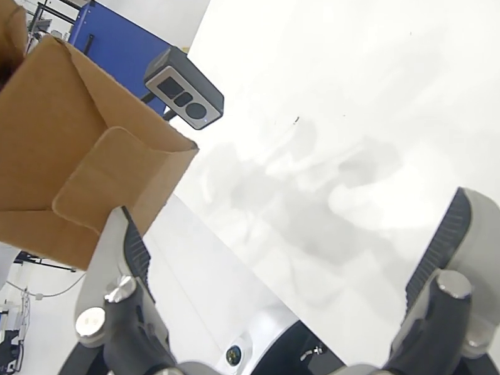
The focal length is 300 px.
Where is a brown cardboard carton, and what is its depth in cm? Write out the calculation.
Position in the image: (66, 147)
Endpoints: (13, 244), (124, 88)
Size in the image = √((124 − 13)² + (244 − 88)²) = 191 px
True size ≈ 8.3 cm
Depth = focal length × true size / size in the image = 300 × 8.3 / 191 = 13.0 cm
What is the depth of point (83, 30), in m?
1.317
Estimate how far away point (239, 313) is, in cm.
135.4
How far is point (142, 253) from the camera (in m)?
0.107
